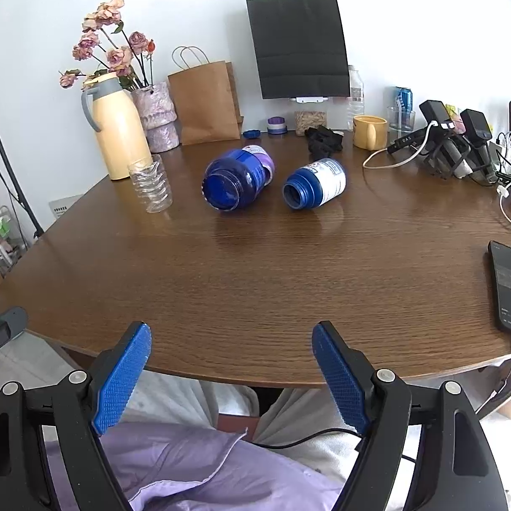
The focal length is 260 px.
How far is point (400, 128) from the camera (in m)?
0.548
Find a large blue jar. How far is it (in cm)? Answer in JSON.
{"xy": [238, 179], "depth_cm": 36.1}
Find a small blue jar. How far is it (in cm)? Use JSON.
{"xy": [314, 184], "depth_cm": 34.0}
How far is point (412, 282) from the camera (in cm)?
23.9
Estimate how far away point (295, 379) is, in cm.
19.3
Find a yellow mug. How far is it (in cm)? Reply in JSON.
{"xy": [369, 132], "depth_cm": 50.8}
